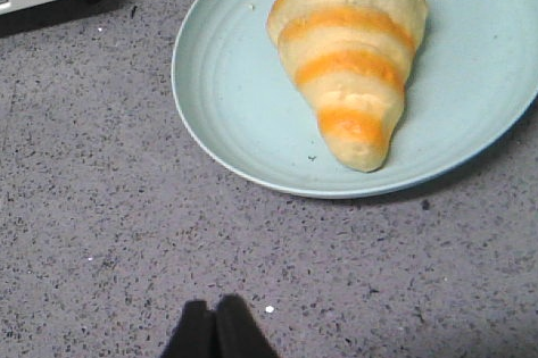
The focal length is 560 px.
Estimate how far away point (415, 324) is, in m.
0.244
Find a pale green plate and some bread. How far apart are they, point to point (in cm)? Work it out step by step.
Pale green plate: at (490, 44), depth ≈ 29.7 cm
Bread: at (346, 25), depth ≈ 27.9 cm
Offset across the image ≈ 8.0 cm
Depth offset = 29.7 - 27.9 = 1.8 cm
Straight-line distance = √(offset across the image² + depth offset²) = √(8.0² + 1.8²) = 8.2 cm
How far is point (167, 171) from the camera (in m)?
0.326
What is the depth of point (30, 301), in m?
0.309
